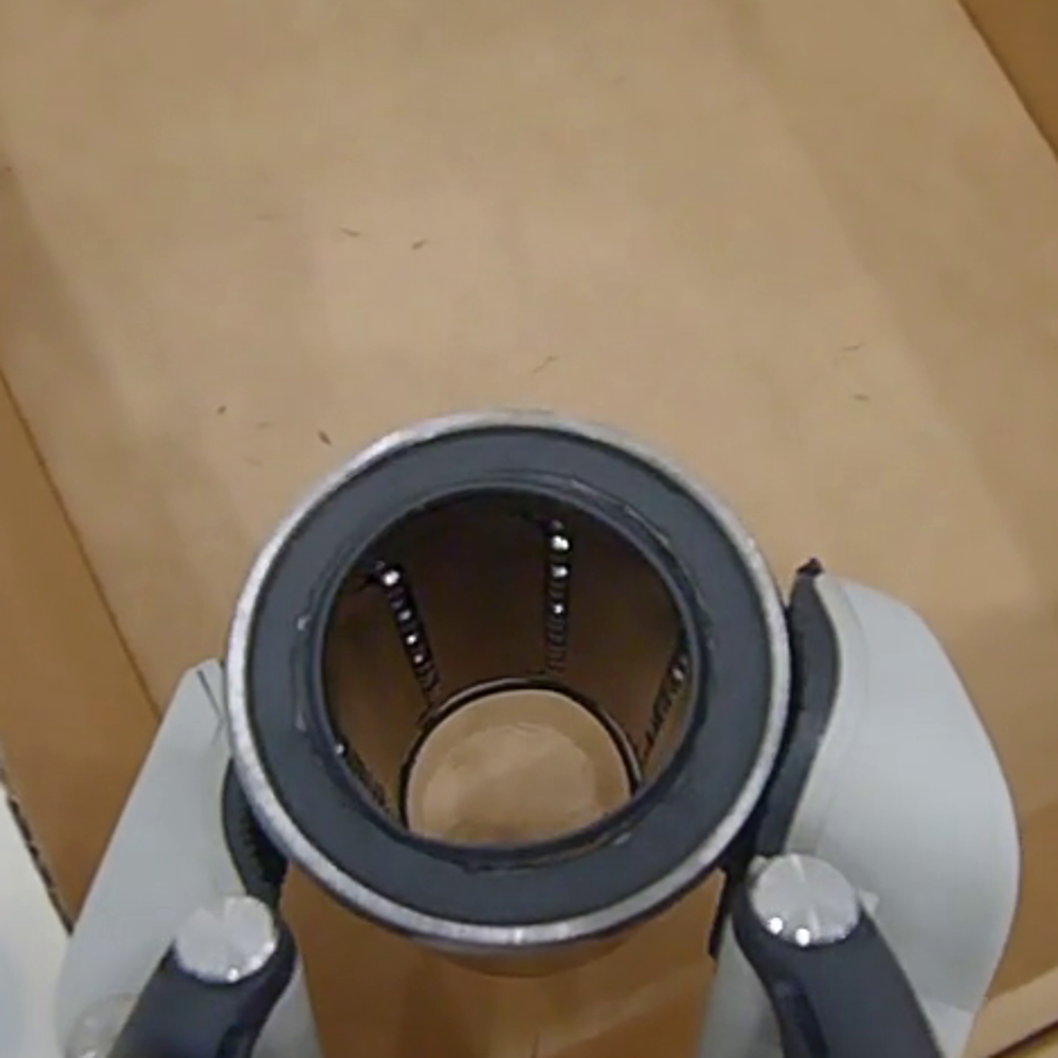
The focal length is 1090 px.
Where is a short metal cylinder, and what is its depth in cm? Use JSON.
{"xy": [484, 769], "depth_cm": 19.2}
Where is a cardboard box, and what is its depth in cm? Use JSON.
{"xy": [1047, 48], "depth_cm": 19.2}
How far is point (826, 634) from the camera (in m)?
0.109
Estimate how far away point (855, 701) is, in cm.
10.2
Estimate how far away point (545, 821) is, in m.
0.192
